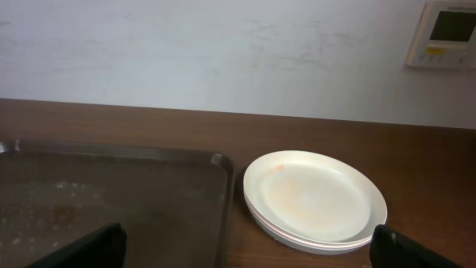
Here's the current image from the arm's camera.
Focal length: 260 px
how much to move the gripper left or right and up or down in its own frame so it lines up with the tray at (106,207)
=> left 18.2 cm, down 14.2 cm
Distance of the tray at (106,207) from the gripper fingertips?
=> 30.0 cm
